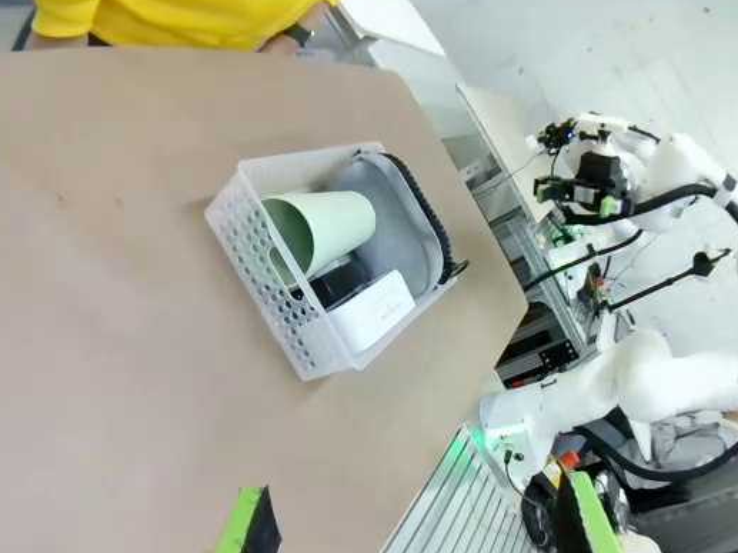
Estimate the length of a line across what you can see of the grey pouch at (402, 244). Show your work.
Physical size ≈ 17.9 cm
Endpoints: (352, 163), (431, 289)
Size in the image = √((431 - 352)² + (289 - 163)²) = 149 px
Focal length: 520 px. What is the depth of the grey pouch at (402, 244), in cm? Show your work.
Distance = focal length · physical size / size in the image = 520 · 17.9 / 149 = 62.5 cm
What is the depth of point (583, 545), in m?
0.107
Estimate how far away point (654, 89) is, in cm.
209.1
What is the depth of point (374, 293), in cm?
51.6
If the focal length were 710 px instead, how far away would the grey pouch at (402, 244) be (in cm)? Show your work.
Distance = focal length · physical size / size in the image = 710 · 17.9 / 149 = 85.3 cm
